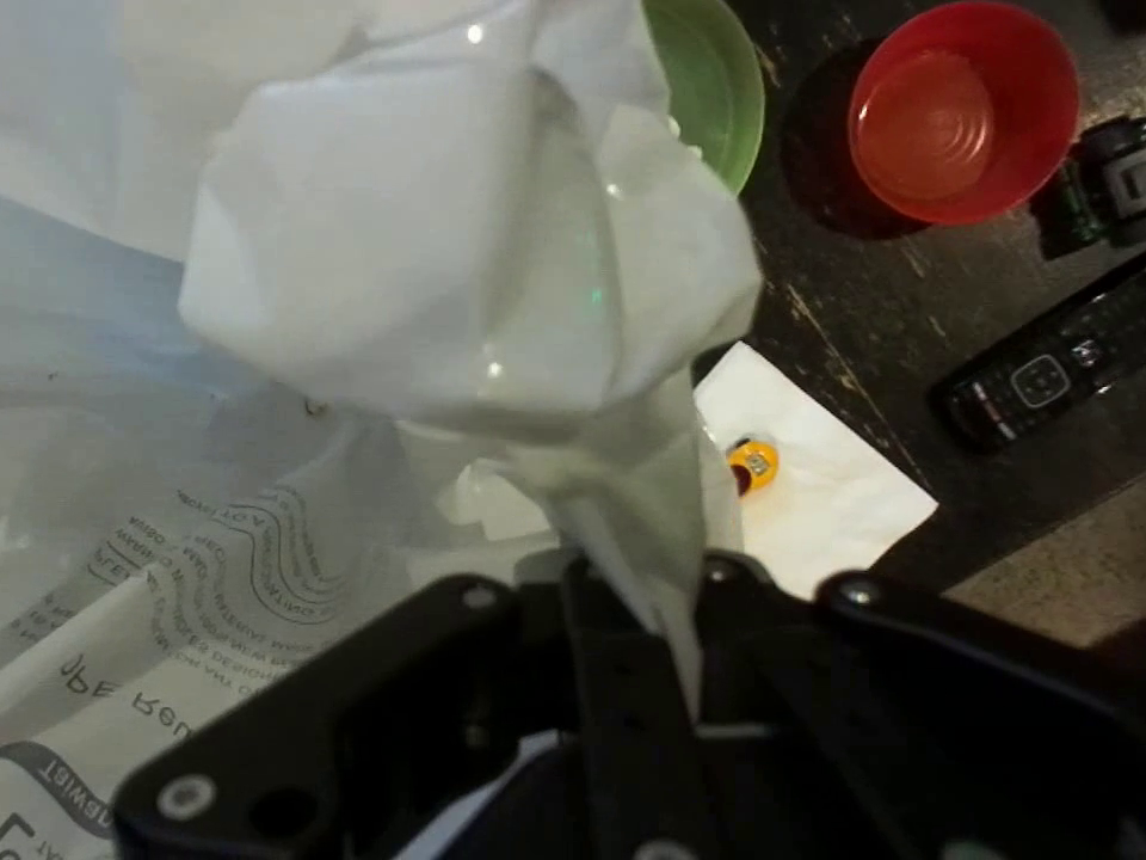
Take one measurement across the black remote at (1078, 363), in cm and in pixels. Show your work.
Physical size: about 5.8 cm
Edges: (1046, 312), (1096, 393)
Apparent size = sqrt((1096 - 1046)^2 + (393 - 312)^2) = 95 px
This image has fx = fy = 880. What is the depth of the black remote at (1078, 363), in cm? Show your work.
Distance = focal length * physical size / apparent size = 880 * 5.8 / 95 = 53.7 cm
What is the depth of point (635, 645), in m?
0.10
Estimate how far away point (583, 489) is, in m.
0.13
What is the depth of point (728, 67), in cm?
54.2
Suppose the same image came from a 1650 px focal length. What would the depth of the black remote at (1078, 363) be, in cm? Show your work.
Distance = focal length * physical size / apparent size = 1650 * 5.8 / 95 = 100.7 cm
